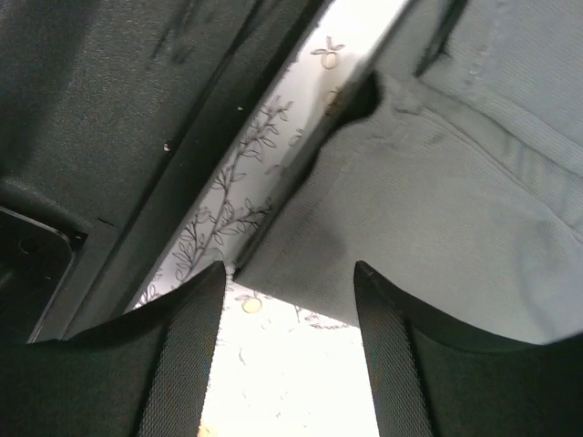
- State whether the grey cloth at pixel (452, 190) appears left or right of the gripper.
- Right.
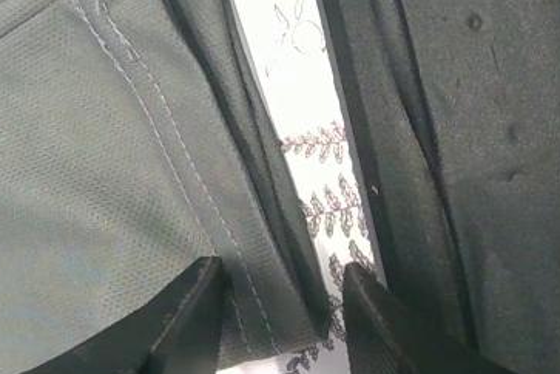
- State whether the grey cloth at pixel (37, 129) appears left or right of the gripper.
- Left.
